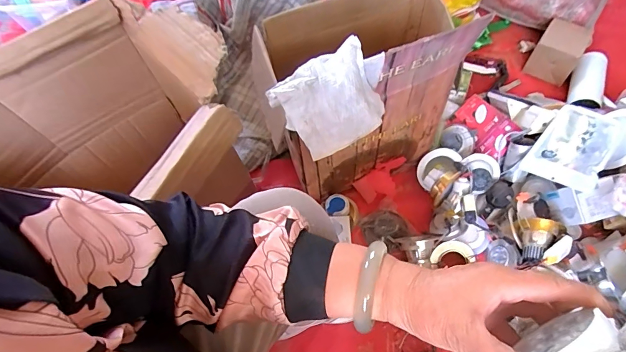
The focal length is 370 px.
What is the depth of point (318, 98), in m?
0.448
